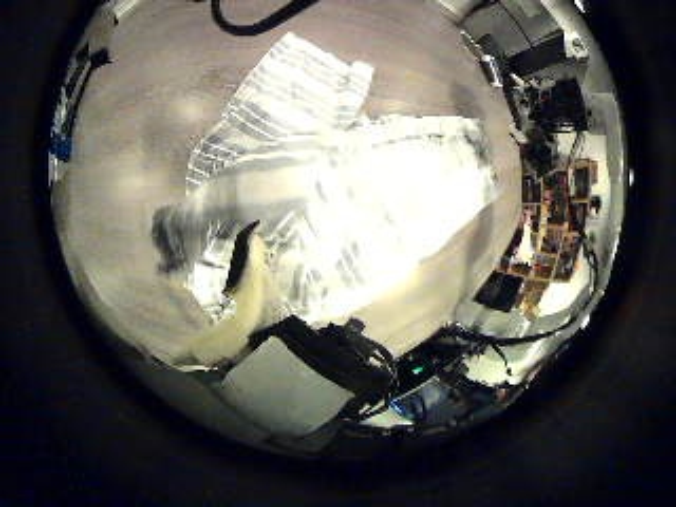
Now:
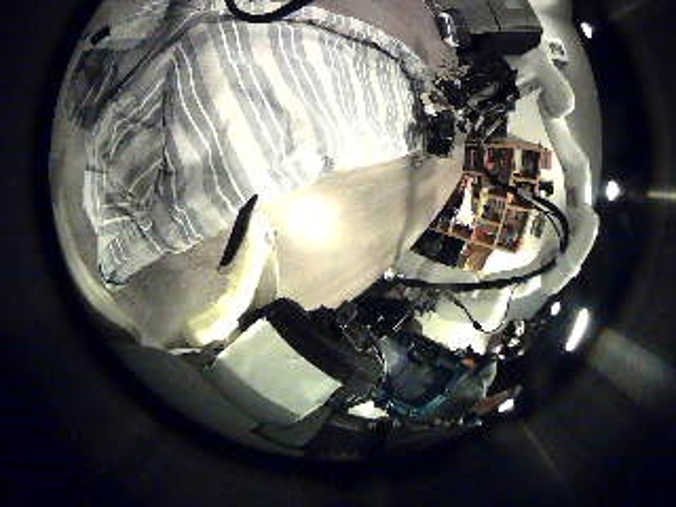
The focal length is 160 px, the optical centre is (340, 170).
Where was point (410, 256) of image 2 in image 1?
[469, 306]
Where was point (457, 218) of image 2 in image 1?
[516, 257]
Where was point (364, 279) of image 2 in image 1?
[426, 328]
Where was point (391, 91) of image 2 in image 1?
[461, 172]
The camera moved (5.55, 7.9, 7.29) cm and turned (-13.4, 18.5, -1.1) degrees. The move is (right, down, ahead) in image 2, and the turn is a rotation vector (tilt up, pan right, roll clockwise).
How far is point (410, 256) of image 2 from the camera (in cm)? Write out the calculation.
Same point in image 1: (469, 306)
Lens distortion: too large to triangulate
Depth ~ 48.9 cm
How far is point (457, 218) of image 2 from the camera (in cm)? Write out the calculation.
Same point in image 1: (516, 257)
Lens distortion: too large to triangulate
Depth ~ 137.4 cm
